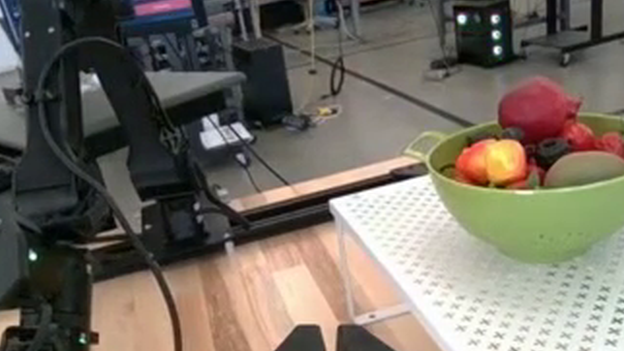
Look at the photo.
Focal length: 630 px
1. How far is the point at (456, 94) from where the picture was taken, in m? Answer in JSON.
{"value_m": 4.120}
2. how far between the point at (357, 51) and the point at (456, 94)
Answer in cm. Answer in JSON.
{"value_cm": 143.3}
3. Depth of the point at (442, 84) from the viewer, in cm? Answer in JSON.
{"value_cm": 443.5}
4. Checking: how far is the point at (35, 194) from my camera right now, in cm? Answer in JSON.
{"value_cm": 49.7}
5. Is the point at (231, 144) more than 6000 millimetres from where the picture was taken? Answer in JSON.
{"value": false}
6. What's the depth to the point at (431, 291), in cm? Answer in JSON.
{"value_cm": 42.7}
